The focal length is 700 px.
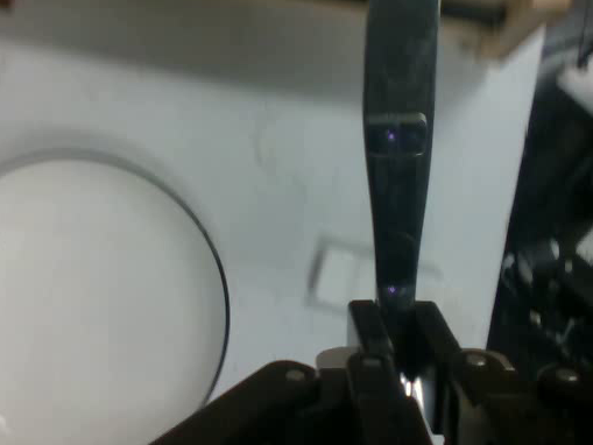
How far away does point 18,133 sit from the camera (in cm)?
41.1

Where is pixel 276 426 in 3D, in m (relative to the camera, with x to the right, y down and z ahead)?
(-0.003, 0.036, 0.124)

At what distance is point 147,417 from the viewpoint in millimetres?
405

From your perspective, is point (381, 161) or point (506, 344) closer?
point (381, 161)

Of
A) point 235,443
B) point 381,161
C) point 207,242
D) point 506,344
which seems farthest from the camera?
point 506,344

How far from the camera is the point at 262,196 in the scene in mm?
412

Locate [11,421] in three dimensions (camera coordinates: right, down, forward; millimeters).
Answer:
(-162, 113, 401)

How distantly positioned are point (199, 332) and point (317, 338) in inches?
2.68

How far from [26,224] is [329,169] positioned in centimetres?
17.9

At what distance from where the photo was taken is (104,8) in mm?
413

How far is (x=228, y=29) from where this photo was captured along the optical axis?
1.357 ft

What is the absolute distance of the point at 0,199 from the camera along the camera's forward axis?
1.331 feet

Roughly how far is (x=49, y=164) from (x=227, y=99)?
0.362 ft

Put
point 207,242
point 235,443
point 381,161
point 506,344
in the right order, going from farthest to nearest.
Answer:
point 506,344 > point 207,242 > point 381,161 > point 235,443

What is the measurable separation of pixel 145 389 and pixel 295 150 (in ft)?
0.54

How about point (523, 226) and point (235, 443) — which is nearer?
point (235, 443)

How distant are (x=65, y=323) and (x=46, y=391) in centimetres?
4.0

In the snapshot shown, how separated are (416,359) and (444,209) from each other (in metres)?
0.25

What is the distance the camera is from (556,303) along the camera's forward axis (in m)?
0.72

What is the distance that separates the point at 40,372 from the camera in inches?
15.97

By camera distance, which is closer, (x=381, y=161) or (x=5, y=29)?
(x=381, y=161)

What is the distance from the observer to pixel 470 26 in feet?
1.22

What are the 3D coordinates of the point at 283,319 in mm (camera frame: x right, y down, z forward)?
(-7, 57, 410)
